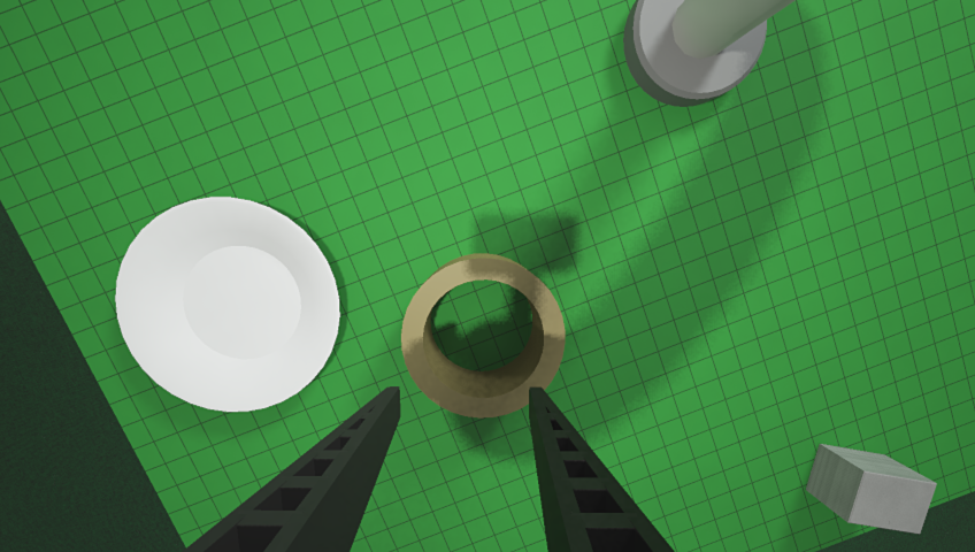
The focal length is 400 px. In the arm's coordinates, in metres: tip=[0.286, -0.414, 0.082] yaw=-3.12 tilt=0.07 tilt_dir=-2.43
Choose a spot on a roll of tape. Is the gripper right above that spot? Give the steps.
Roll of tape: pixel (494, 383)
Spot straight below the gripper: (468, 306)
Error right in the picture: about 0.018 m
Error up in the picture: about -0.048 m
Picture right, in the arm's axes = (cos(yaw), sin(yaw)) = (cos(-3.12), sin(-3.12)) = (-1.000, -0.022)
Picture up, in the arm's axes = (-sin(yaw), cos(yaw)) = (0.022, -1.000)
Move = error right * picture right + error up * picture up = 0.018 * (-1.000, -0.022) + (-0.048) * (0.022, -1.000) = (-0.019, 0.048) m
Goal = tip + move = (0.286, -0.414) + (-0.019, 0.048) = (0.267, -0.366) m
Distance to move = sqrt((-0.019)^2 + 0.048^2) = 0.052 m
Lined up (within 0.02 m)? 0.052 >= 0.02, so no
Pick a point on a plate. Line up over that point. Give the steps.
Plate: pixel (227, 304)
Spot straight below the gripper: (468, 306)
Error right in the picture: about -0.172 m
Error up in the picture: about 0.004 m
Picture right, in the arm's axes = (cos(yaw), sin(yaw)) = (cos(-3.12), sin(-3.12)) = (-1.000, -0.022)
Picture up, in the arm's axes = (-sin(yaw), cos(yaw)) = (0.022, -1.000)
Move = error right * picture right + error up * picture up = -0.172 * (-1.000, -0.022) + 0.004 * (0.022, -1.000) = (0.172, 0.000) m
Goal = tip + move = (0.286, -0.414) + (0.172, 0.000) = (0.458, -0.414) m
Distance to move = sqrt(0.172^2 + 0.000^2) = 0.172 m
Lined up before moving (within 0.02 m)? 0.172 >= 0.02, so no
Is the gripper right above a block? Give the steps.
Block: pixel (870, 489)
Spot straight below the gripper: (468, 306)
Error right in the picture: about 0.285 m
Error up in the picture: about -0.127 m
Picture right, in the arm's axes = (cos(yaw), sin(yaw)) = (cos(-3.12), sin(-3.12)) = (-1.000, -0.022)
Picture up, in the arm's axes = (-sin(yaw), cos(yaw)) = (0.022, -1.000)
Move = error right * picture right + error up * picture up = 0.285 * (-1.000, -0.022) + (-0.127) * (0.022, -1.000) = (-0.288, 0.121) m
Goal = tip + move = (0.286, -0.414) + (-0.288, 0.121) = (-0.002, -0.293) m
Distance to move = sqrt((-0.288)^2 + 0.121^2) = 0.312 m
Lined up (within 0.02 m)? 0.312 >= 0.02, so no
